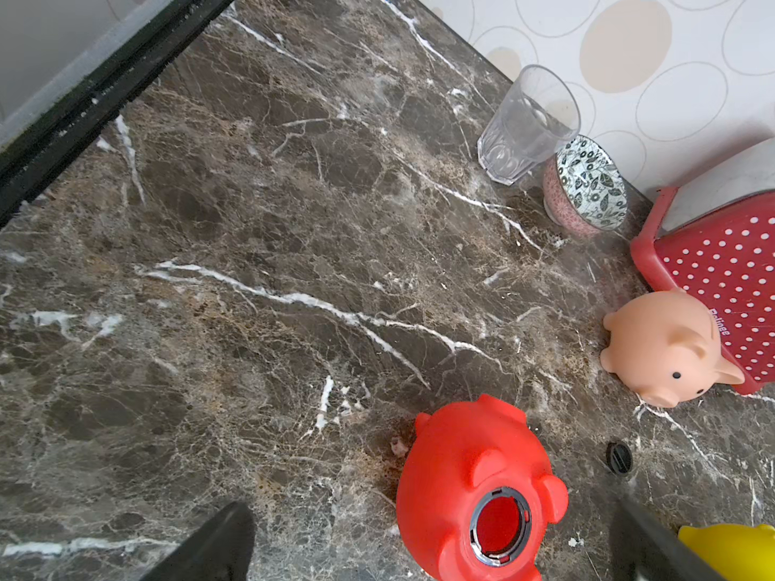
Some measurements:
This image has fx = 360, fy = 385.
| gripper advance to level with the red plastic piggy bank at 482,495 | 9 cm |
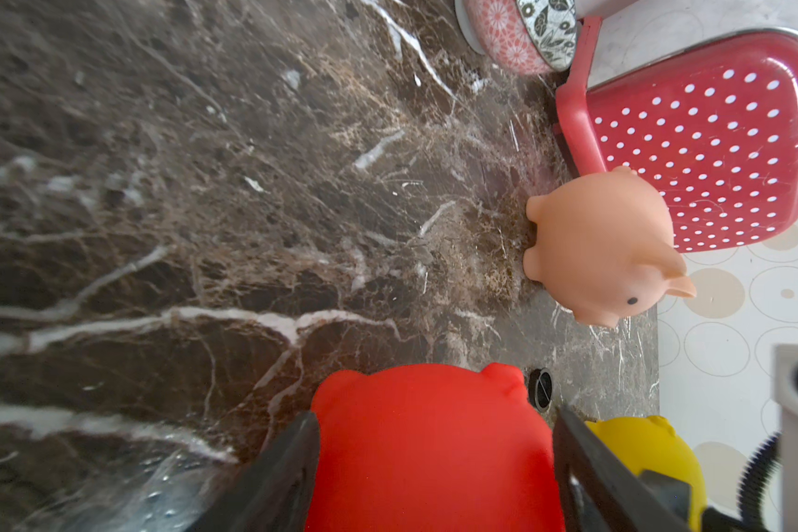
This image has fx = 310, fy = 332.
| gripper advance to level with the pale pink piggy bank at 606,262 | 14 cm |
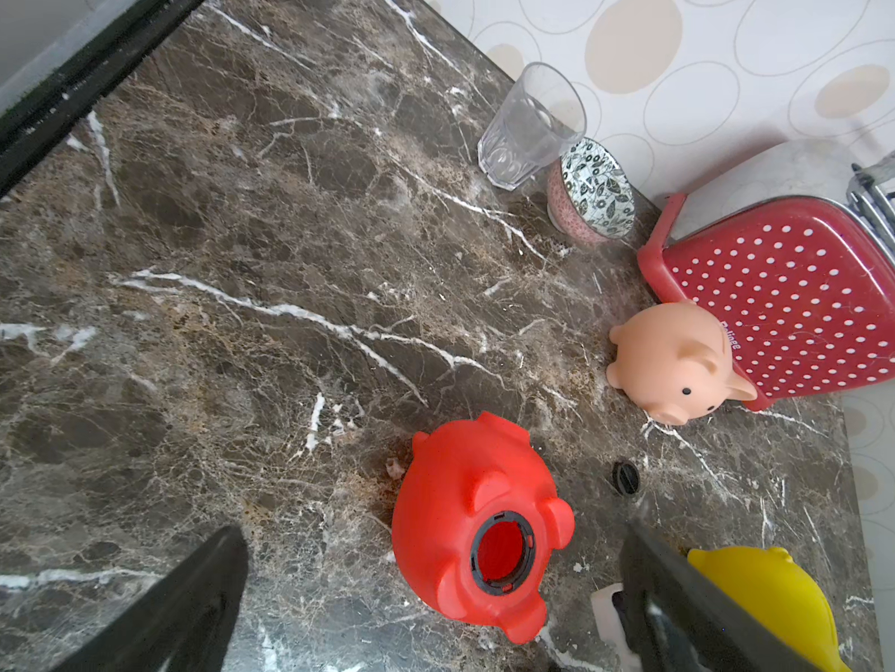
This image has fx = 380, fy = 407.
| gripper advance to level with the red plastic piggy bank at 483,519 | 8 cm |
